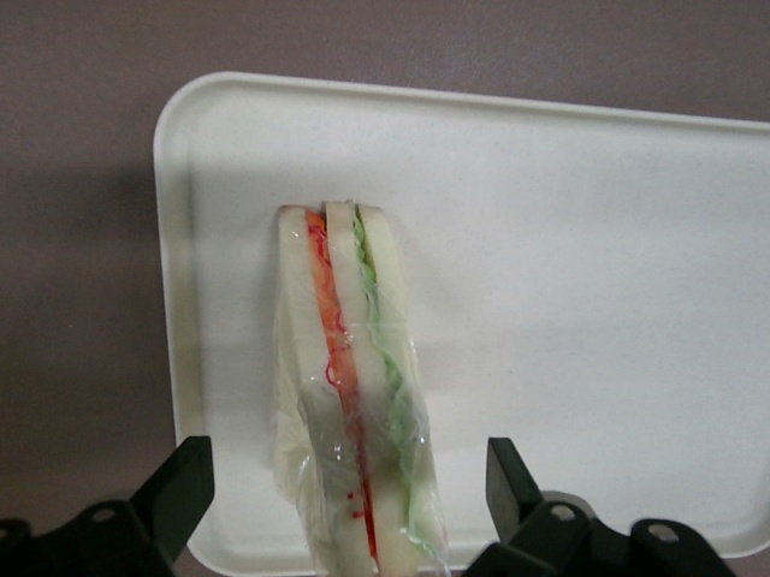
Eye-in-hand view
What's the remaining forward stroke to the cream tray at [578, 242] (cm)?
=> About 8.8 cm.
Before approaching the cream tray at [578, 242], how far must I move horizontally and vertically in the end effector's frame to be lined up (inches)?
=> Go 4.4 in to the right and 2.6 in up.
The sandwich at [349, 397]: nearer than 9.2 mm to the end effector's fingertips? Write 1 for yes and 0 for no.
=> 0
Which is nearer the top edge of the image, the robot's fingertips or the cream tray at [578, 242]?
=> The cream tray at [578, 242] is nearer the top of the image than the robot's fingertips.
